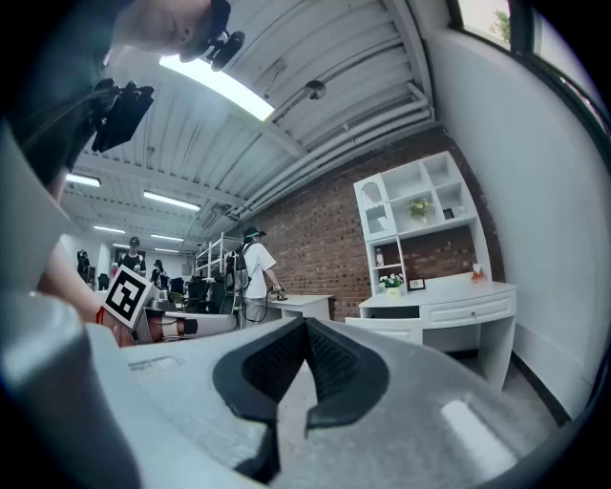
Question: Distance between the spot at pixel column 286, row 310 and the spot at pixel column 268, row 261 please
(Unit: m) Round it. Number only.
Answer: 0.6

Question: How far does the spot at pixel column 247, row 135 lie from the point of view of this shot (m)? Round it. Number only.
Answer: 1.7

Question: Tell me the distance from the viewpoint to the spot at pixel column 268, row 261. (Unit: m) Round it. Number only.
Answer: 1.5

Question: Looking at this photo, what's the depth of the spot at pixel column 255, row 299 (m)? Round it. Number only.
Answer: 1.4

